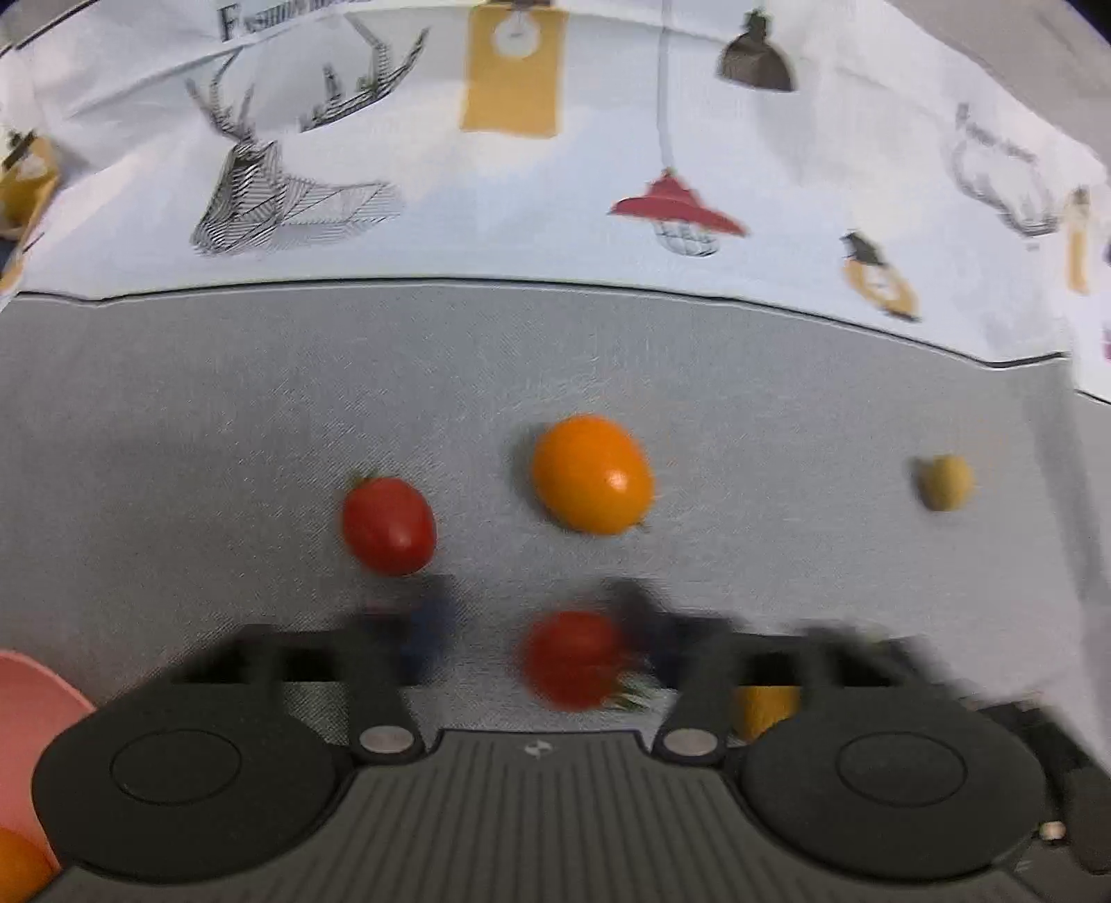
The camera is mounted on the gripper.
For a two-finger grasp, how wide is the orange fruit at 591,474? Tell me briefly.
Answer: Close to 36 mm.
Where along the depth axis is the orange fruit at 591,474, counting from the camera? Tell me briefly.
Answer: The camera is 158 mm from the orange fruit at 591,474.
